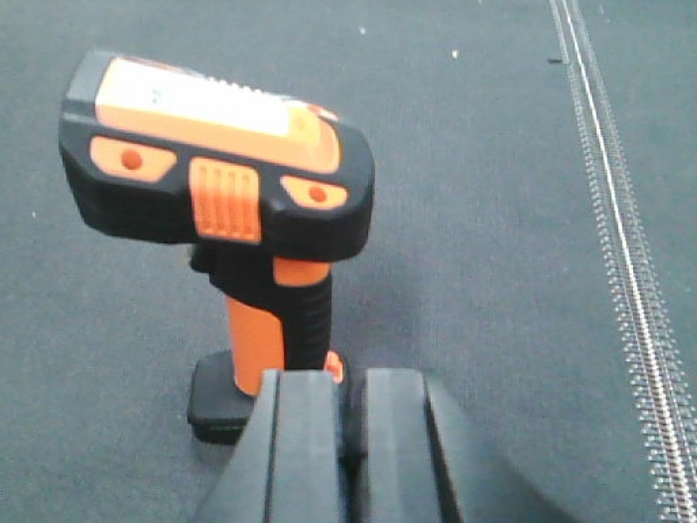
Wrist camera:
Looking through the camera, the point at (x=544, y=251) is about 42.9 cm away.
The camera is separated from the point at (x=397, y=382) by 10.8 cm.
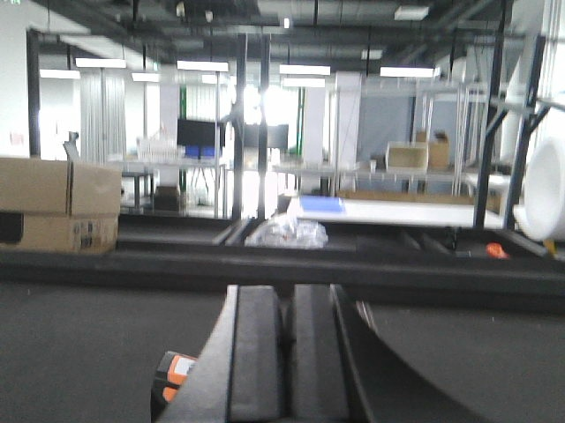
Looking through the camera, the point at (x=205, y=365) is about 8.5 cm away.
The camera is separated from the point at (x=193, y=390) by 7.8 cm.
